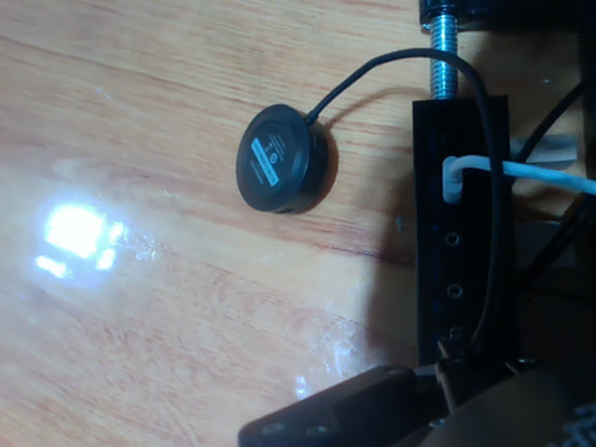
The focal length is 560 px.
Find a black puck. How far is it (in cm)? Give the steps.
Position in the image: (283, 150)
Opposite edges: (276, 211), (289, 106)
Size in pixels = sqrt((289 - 276)**2 + (211 - 106)**2) = 106 px
Physical size ~ 5.8 cm
Distance from the camera = focal length * physical size / size in pixels = 560 * 5.8 / 106 = 30.6 cm
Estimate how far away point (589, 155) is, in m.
0.312
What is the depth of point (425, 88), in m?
0.335
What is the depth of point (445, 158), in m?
0.243
